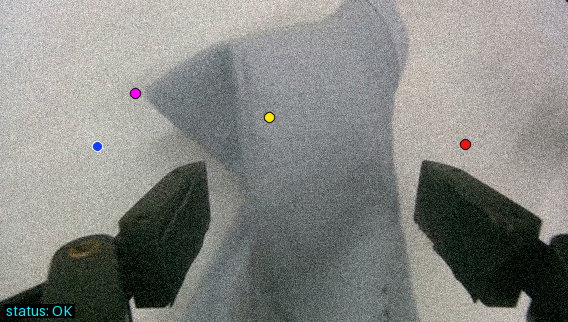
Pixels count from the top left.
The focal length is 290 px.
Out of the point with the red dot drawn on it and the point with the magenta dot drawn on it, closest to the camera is the point with the magenta dot drawn on it.
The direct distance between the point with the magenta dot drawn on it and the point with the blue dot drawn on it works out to 4 cm.
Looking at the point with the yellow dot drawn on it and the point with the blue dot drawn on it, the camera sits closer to the point with the yellow dot drawn on it.
